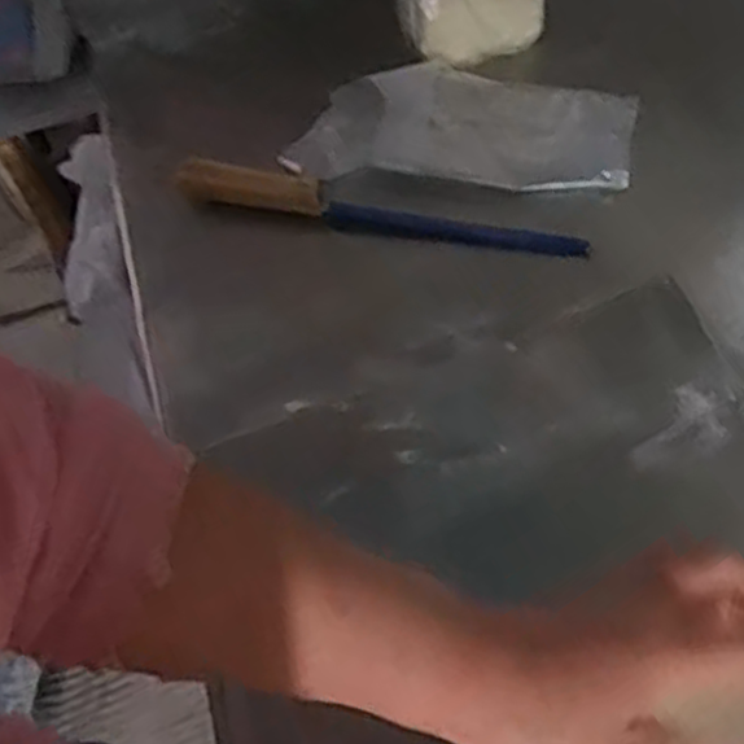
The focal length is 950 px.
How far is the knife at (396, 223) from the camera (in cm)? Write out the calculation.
Opposite edges: (174, 174), (588, 256)
Actual size across the line of sight ~ 31.8 cm
Apparent size = sqrt((588 - 174)**2 + (256 - 174)**2) = 422 px
Distance from the camera = focal length * actual size / apparent size = 950 * 31.8 / 422 = 71.6 cm
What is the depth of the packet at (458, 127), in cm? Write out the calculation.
Opposite edges: (282, 149), (630, 174)
Actual size across the line of sight ~ 27.6 cm
Apparent size = sqrt((630 - 282)**2 + (174 - 149)**2) = 349 px
Distance from the camera = focal length * actual size / apparent size = 950 * 27.6 / 349 = 75.1 cm
